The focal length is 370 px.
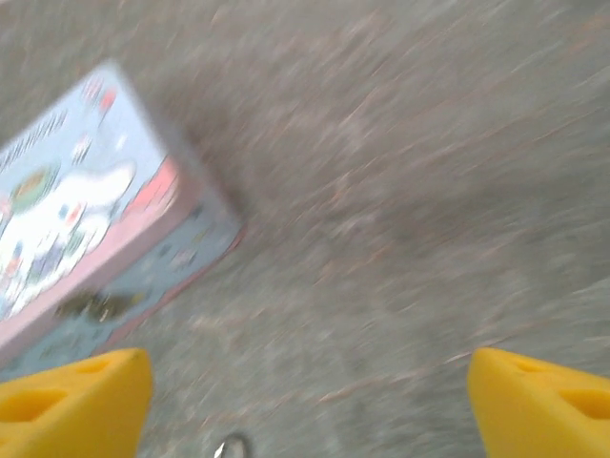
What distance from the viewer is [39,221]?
210 millimetres

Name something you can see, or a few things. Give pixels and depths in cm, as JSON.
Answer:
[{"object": "tin", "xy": [87, 239], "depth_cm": 19.4}]

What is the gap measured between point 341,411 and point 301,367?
0.104ft

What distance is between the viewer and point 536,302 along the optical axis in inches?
7.30

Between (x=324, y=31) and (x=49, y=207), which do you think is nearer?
(x=49, y=207)

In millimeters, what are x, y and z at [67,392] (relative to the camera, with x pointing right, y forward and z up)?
(-46, 70, -32)

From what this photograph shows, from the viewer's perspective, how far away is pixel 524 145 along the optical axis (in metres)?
0.212

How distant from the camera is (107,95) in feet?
0.740

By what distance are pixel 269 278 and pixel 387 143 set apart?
11.5cm

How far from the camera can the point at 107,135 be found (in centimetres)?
21.4

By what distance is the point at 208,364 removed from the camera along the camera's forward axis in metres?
0.231

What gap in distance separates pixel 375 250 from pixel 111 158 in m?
0.159

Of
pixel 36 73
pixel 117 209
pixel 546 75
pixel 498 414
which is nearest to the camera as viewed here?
pixel 498 414

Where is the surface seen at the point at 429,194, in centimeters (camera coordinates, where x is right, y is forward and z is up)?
(7.1, 22.1, 1.9)

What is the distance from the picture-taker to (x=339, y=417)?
19.7 centimetres

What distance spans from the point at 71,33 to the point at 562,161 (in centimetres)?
48.4

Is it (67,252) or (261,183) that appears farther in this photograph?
(261,183)

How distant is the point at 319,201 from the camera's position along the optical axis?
242mm
